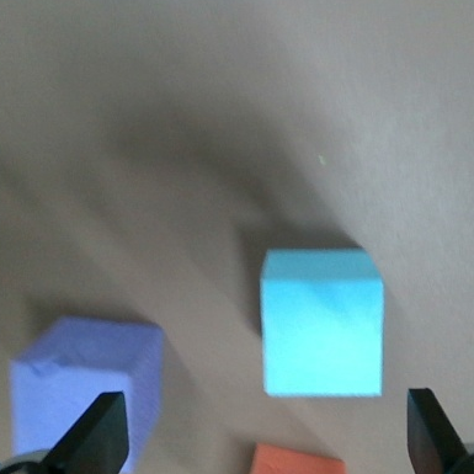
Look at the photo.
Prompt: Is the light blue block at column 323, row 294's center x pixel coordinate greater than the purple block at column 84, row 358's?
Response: Yes.

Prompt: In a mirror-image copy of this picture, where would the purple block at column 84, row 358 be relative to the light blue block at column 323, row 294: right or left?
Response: Right.

